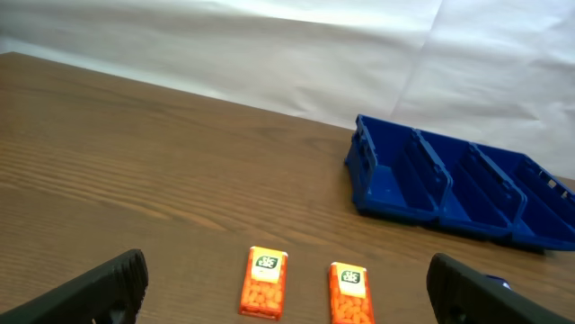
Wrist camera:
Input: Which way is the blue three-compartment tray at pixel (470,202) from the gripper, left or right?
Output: right
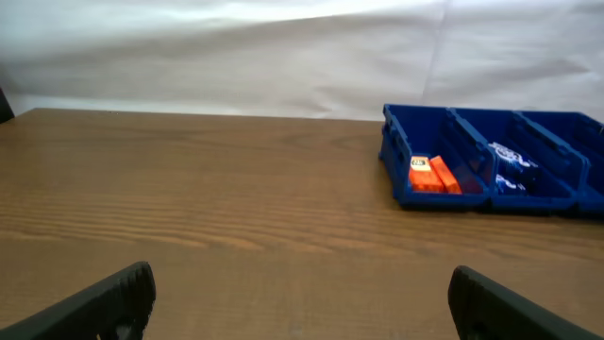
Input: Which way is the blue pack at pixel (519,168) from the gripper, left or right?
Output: right
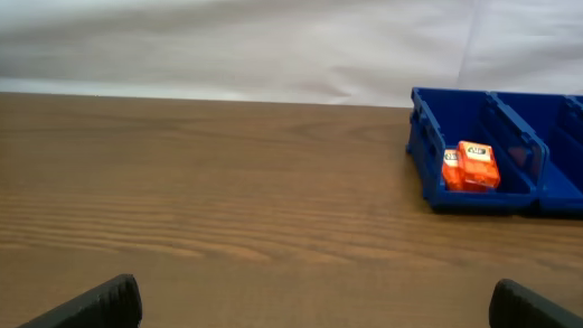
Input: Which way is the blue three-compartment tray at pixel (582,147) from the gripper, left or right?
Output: right
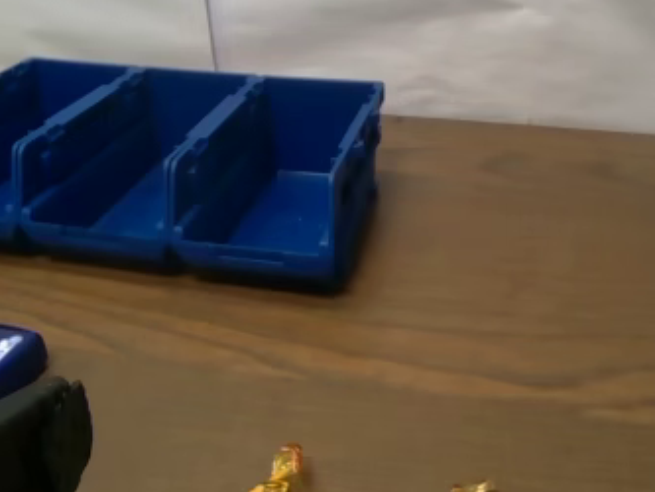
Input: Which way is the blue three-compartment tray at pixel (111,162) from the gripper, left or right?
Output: left
